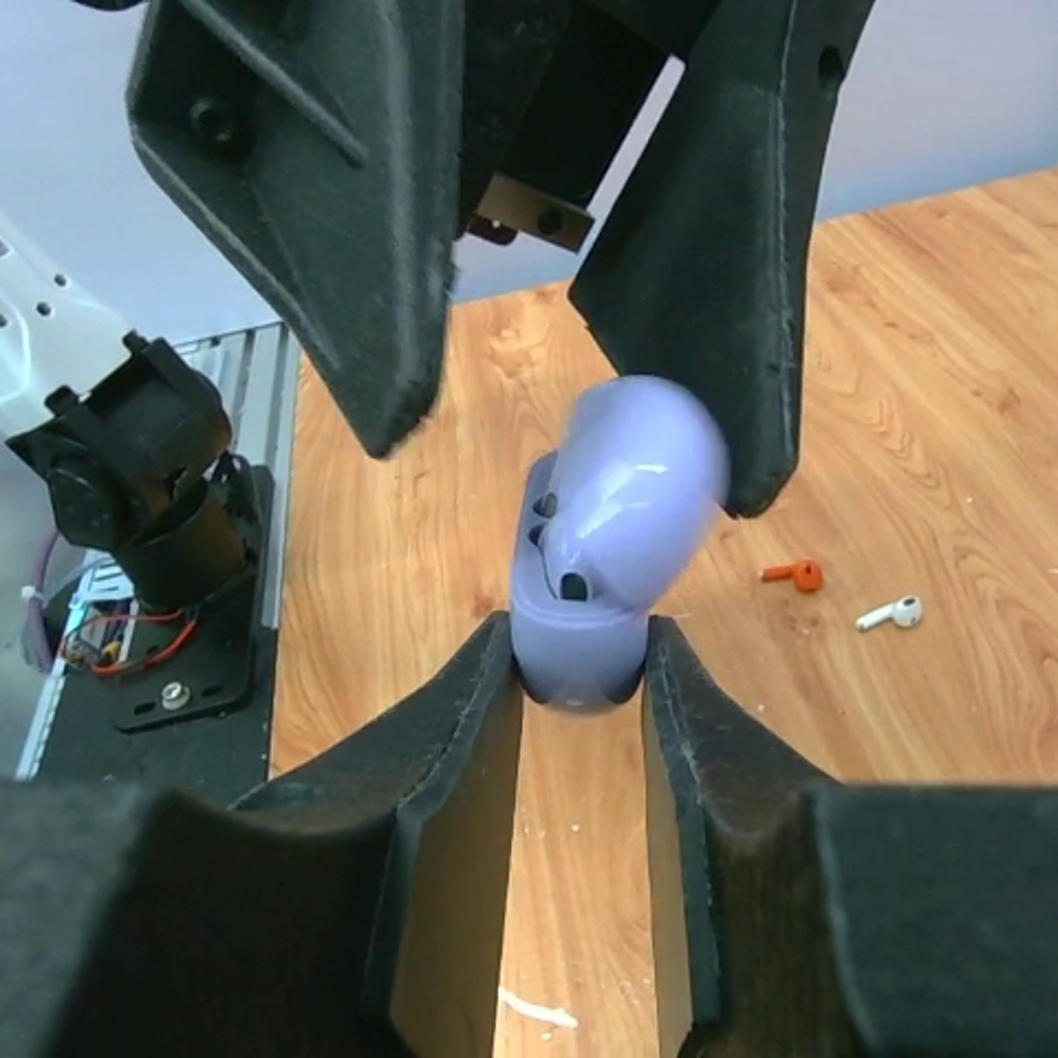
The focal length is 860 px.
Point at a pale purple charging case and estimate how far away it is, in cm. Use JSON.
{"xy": [620, 505], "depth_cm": 11.6}
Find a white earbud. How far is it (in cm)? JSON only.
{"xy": [904, 611], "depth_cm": 42.7}
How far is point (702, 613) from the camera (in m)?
0.45
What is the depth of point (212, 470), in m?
0.53
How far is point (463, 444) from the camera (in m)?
0.58
